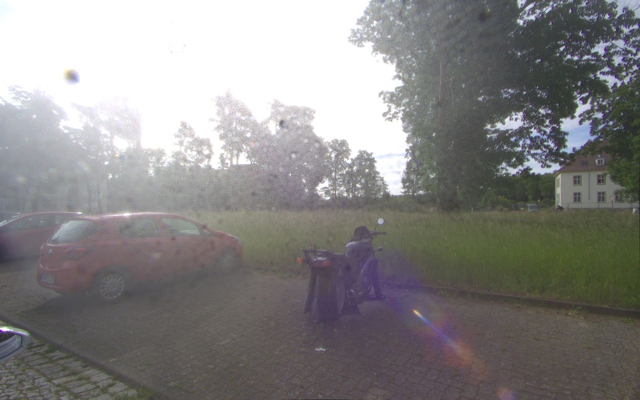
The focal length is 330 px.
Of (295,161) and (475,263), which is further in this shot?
(295,161)

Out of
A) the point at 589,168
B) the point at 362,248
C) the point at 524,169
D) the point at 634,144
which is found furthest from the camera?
the point at 589,168

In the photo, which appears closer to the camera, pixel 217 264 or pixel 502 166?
pixel 217 264

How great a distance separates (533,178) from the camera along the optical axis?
25.5 meters

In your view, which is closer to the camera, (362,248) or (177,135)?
(362,248)

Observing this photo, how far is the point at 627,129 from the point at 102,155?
9143 cm

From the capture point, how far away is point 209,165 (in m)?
74.0

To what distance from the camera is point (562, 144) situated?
73.1ft

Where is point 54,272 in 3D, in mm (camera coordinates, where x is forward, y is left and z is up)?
(5226, 4242, -1024)

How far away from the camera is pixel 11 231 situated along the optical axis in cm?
1014

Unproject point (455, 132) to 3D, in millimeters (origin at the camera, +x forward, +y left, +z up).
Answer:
(18370, -7600, 3955)

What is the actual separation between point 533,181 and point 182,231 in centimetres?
2697

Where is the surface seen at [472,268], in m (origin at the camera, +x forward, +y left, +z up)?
(5.93, -2.76, -1.08)

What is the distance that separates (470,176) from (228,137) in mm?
38281

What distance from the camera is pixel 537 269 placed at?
17.9ft

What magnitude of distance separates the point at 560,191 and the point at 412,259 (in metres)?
91.8

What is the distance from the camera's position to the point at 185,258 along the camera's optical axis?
661 cm

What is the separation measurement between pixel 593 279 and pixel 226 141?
53469 mm

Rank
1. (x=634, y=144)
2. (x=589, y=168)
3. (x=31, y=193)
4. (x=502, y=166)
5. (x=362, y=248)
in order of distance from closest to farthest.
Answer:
1. (x=362, y=248)
2. (x=502, y=166)
3. (x=634, y=144)
4. (x=31, y=193)
5. (x=589, y=168)

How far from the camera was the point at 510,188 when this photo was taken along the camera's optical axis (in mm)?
23243

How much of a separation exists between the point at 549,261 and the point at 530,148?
22.8 meters

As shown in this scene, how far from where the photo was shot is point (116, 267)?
554cm

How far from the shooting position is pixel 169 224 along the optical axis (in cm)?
785
